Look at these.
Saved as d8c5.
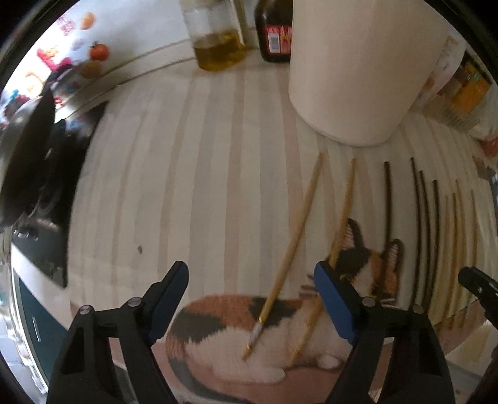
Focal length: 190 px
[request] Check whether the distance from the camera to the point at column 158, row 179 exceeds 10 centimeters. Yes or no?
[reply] yes
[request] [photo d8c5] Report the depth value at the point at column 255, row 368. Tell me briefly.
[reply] About 15.0 centimeters.
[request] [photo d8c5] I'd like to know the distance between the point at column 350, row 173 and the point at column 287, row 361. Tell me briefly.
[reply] Roughly 22.3 centimeters in a straight line.
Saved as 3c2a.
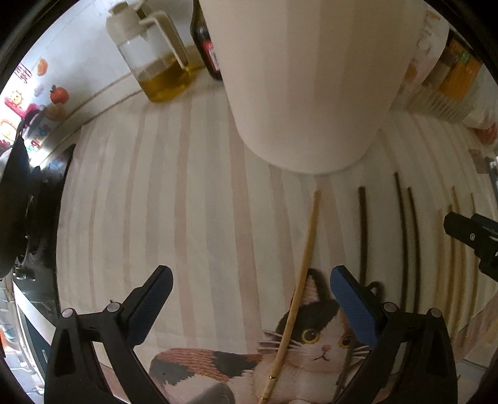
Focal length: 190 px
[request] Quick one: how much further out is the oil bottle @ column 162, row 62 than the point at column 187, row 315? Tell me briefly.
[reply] Roughly 2.5 centimeters farther from the camera.
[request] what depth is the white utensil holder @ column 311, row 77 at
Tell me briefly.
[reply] I'd say 7.7 centimeters.
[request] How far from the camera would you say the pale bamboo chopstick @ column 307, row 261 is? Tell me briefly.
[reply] The pale bamboo chopstick @ column 307, row 261 sits about 15.2 centimeters away.
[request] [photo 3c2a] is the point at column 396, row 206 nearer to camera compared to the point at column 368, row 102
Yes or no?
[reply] no
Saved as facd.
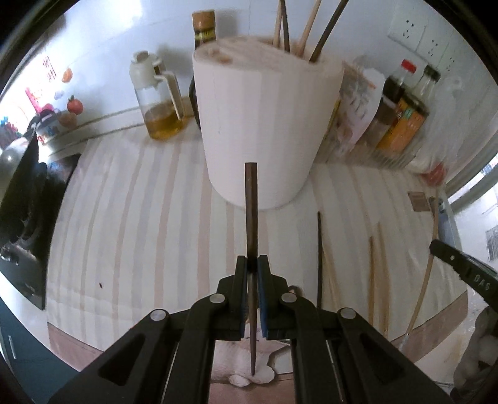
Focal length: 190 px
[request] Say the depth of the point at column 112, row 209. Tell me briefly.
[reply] I'd estimate 26.6 centimeters.
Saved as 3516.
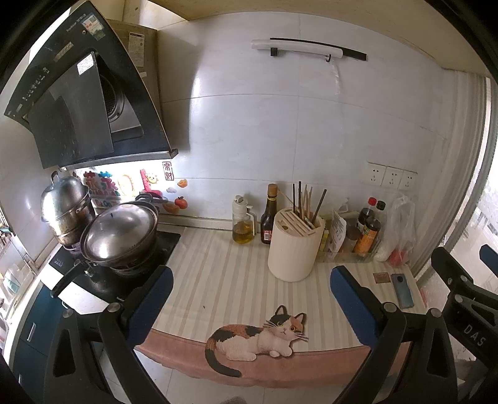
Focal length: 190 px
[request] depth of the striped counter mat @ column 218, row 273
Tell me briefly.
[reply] About 59.2 centimeters from the camera.
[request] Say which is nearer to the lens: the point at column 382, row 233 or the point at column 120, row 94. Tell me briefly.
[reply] Going with the point at column 120, row 94.
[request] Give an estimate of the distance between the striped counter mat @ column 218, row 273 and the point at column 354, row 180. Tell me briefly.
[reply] Estimated: 56.3 centimeters.
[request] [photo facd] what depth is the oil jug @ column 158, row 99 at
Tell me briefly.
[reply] Around 25.8 centimeters.
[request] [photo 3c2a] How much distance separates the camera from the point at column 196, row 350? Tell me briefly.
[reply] I'd say 13.5 centimeters.
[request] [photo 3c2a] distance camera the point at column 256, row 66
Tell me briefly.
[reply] It's roughly 8.1 centimeters from the lens.
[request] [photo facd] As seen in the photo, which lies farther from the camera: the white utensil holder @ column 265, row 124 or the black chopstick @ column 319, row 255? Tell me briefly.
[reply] The black chopstick is more distant.
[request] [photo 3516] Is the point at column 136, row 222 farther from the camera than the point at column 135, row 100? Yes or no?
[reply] yes
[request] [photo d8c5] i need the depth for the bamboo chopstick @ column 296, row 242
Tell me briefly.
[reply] Estimated at 18.8 centimeters.
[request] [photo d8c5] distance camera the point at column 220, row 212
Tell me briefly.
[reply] About 20.3 centimeters from the camera.
